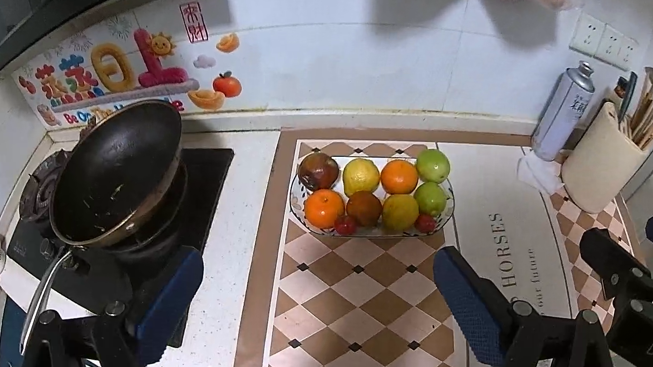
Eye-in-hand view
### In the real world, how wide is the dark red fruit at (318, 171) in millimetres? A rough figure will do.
About 63 mm, judging by the image.

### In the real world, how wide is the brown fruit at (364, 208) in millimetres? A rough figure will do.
About 54 mm, judging by the image.

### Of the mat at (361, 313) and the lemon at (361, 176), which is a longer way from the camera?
I'd go with the lemon.

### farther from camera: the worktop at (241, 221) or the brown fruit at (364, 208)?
That would be the worktop.

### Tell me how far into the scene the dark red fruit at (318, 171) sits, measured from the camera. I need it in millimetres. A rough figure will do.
445 mm, roughly.

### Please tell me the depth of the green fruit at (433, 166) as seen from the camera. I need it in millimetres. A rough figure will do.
Its depth is about 429 mm.

